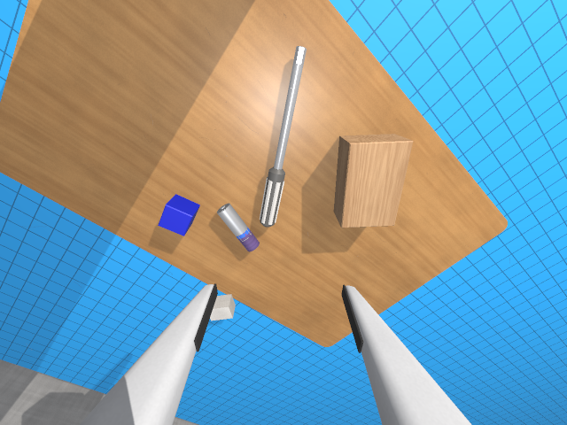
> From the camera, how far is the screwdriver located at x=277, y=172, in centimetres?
~18.8 centimetres
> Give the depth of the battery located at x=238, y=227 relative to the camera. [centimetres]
~21.1 centimetres
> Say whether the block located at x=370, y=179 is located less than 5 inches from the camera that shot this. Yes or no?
No
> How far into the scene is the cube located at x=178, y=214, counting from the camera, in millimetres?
~193 millimetres
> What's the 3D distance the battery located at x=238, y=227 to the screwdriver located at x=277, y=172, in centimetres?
~6.3 centimetres
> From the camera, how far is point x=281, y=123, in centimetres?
~18.3 centimetres
